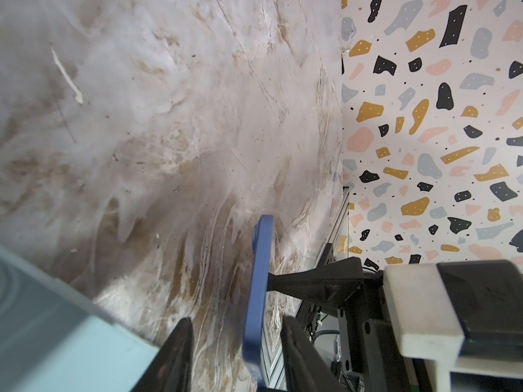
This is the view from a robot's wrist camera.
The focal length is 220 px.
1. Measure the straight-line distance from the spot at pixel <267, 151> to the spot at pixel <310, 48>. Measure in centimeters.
17.2 cm.
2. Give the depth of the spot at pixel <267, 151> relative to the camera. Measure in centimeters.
22.4 cm.
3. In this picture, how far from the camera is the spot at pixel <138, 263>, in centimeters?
11.0 cm.
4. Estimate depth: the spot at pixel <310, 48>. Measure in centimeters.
30.7 cm.
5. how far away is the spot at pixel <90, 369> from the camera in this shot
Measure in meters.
0.092 m.
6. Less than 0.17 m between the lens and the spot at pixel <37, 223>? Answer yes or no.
Yes.
